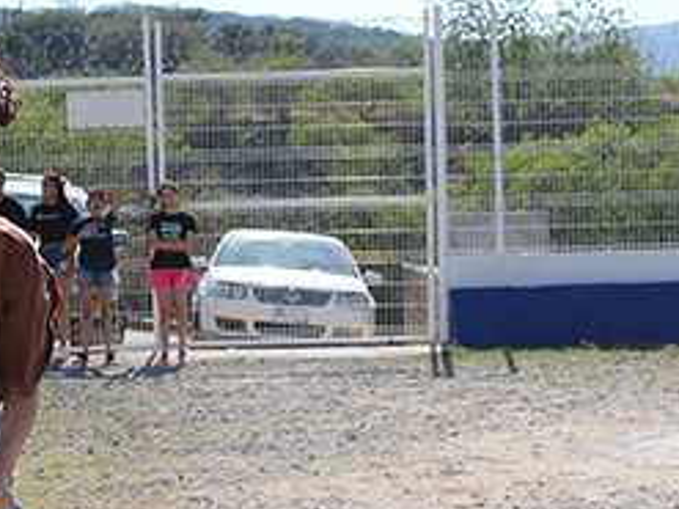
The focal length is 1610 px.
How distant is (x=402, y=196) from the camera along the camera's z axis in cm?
1580

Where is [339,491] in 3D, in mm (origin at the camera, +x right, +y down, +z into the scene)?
(1, 1232, 8355)

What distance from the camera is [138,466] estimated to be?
9.14 meters

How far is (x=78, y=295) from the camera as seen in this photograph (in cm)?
1554

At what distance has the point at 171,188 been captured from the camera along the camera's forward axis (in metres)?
14.5

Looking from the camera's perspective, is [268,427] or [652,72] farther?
[652,72]

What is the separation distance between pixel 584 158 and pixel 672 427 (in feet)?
17.6

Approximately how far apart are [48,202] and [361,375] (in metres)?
3.46

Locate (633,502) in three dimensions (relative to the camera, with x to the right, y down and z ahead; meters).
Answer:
(1.43, 1.21, 7.91)

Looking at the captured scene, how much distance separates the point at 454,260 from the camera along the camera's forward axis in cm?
1575

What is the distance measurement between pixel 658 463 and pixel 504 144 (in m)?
6.82

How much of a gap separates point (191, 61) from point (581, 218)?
13.4 feet

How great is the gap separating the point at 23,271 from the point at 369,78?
12535 mm

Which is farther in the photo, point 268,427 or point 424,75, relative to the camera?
point 424,75

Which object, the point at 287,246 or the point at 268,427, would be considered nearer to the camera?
the point at 268,427

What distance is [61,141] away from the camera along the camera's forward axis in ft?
50.7

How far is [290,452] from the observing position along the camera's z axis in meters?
9.65

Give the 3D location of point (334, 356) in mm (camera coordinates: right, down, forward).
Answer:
(-53, 967, 15297)

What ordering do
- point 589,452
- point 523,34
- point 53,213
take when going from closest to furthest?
point 589,452 → point 53,213 → point 523,34

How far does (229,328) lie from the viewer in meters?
15.8

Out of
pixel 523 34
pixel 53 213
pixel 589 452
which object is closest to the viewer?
pixel 589 452

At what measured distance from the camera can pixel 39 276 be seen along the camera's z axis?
3361mm

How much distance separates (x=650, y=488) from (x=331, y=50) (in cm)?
857
